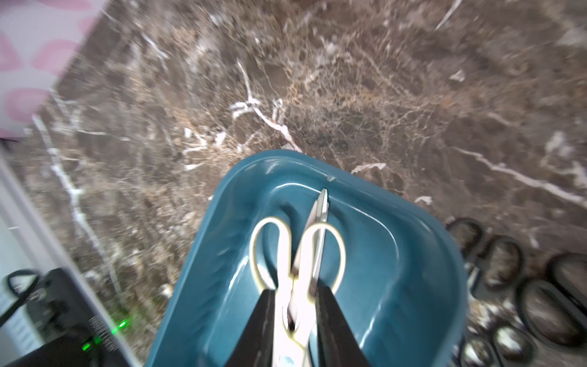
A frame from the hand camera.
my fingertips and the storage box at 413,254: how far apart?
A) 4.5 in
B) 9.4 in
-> A
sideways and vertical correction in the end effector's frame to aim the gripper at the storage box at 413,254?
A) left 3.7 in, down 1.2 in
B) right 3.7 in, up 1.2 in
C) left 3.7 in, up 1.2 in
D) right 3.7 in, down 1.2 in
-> D
